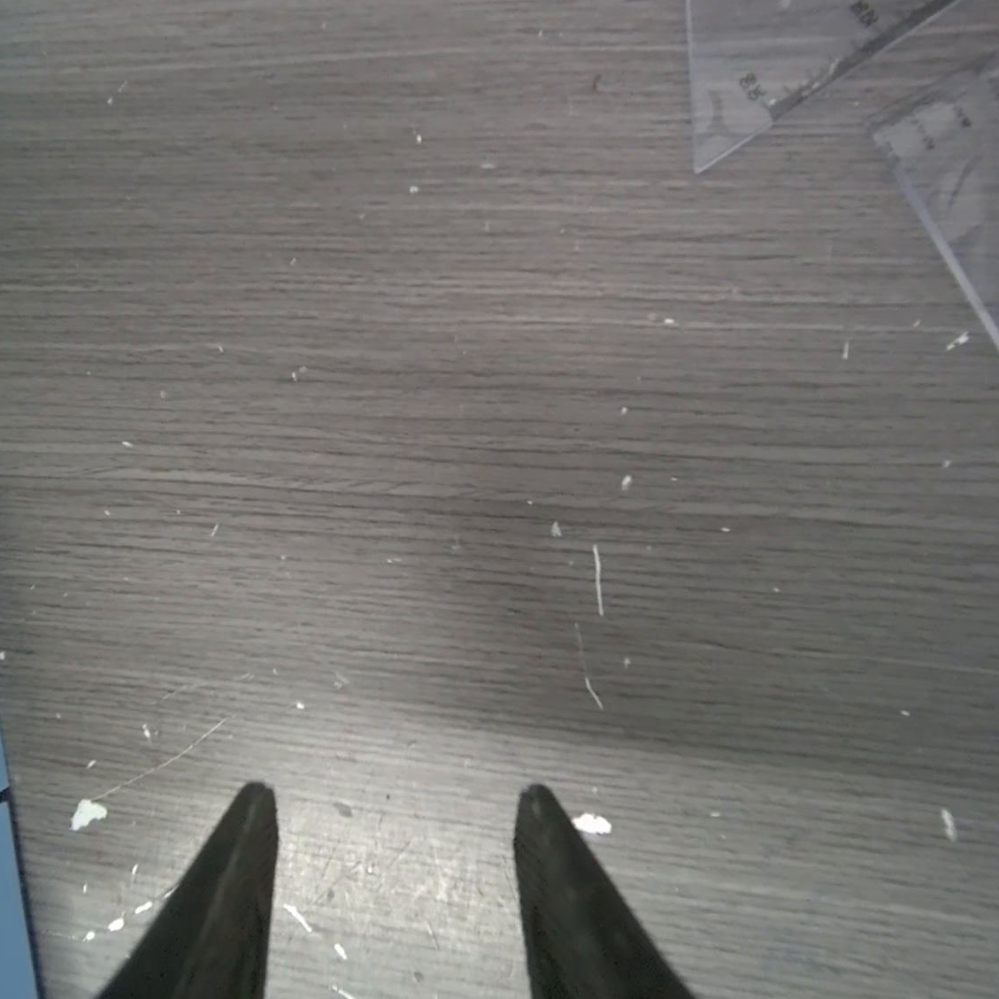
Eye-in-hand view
Query: Measured only along the gripper's pointing direction, how far away from the fingertips is the ruler @ (794, 10)?
Result: 132 millimeters
Query: Please tell me if, in the camera image, the end effector must shift up or down to be aimed at the ruler @ (794, 10).
Result: up
Query: Horizontal alignment with the ruler @ (794, 10) requires moving which way, left or right?
Result: right
